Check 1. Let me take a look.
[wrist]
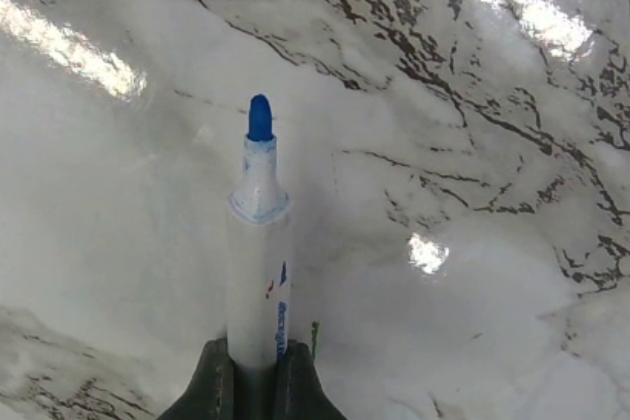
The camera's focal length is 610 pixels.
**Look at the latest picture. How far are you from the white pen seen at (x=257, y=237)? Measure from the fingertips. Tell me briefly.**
Roughly 0.052m.

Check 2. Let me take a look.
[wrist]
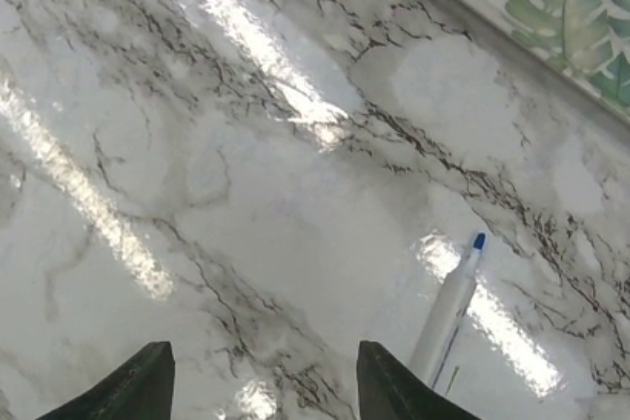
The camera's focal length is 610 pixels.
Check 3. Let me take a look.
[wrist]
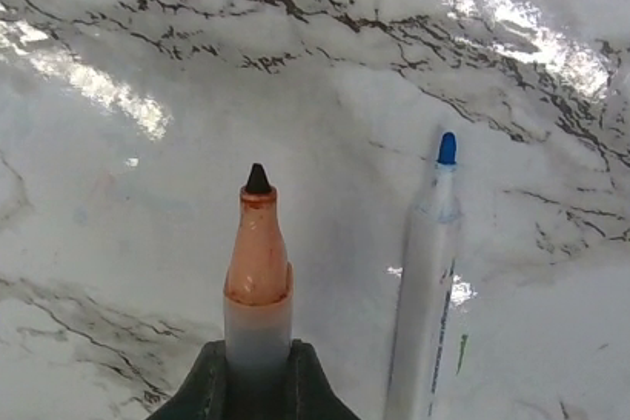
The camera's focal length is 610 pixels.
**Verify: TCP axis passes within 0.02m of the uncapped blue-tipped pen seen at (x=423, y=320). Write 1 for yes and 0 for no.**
0

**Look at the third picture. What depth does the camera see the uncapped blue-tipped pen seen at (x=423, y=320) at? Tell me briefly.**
Around 0.168m.

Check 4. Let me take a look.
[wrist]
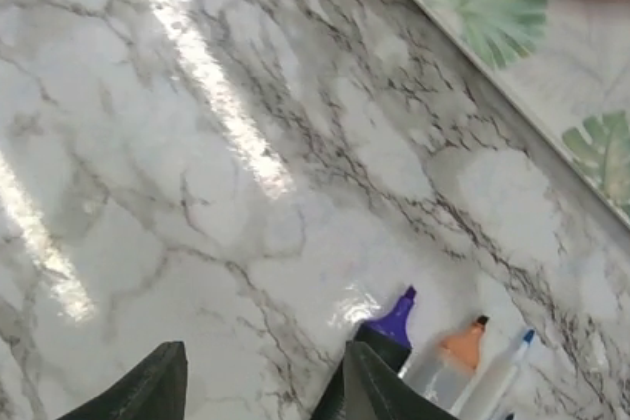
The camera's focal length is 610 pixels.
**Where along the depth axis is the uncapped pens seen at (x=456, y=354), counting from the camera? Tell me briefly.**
Close to 0.286m.

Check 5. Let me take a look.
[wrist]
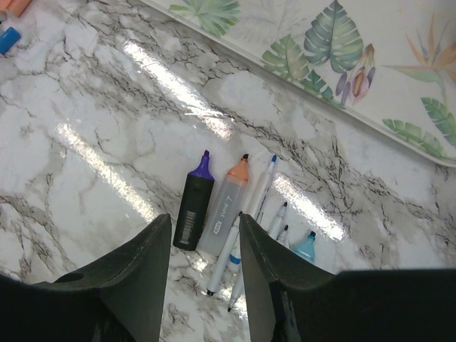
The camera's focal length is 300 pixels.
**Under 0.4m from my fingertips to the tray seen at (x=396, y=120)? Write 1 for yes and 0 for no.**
1

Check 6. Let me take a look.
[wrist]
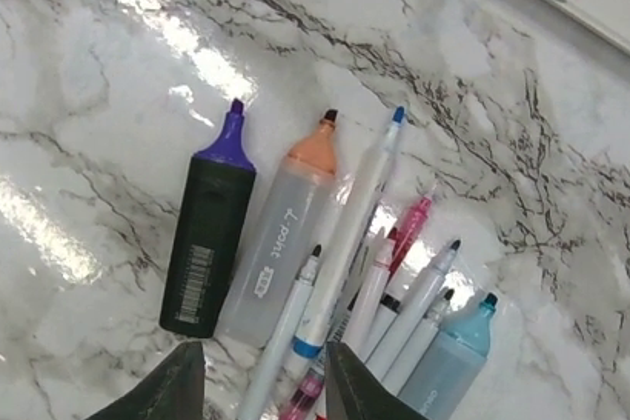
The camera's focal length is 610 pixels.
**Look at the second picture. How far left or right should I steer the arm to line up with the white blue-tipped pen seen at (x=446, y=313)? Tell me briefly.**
My estimate is 0.076m to the right.

